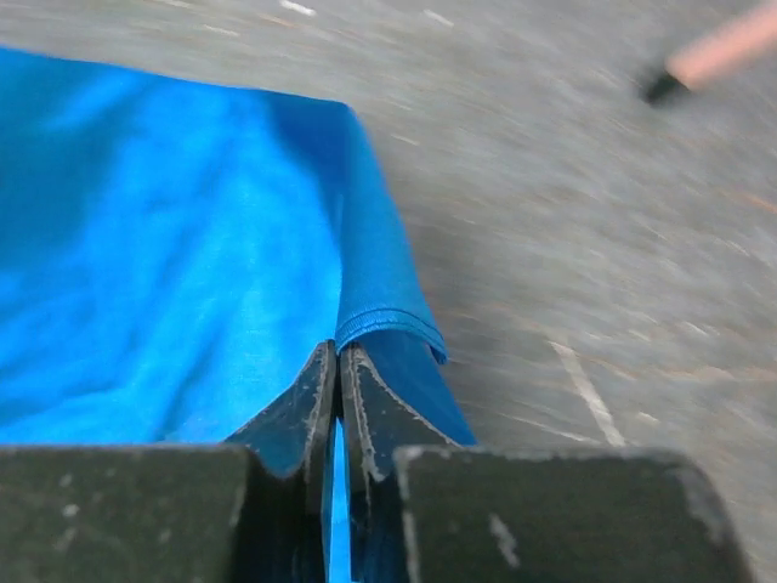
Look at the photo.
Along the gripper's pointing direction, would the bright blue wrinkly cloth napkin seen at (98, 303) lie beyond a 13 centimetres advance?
no
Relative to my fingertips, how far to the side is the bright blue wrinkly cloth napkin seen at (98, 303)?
left: 13.9 centimetres
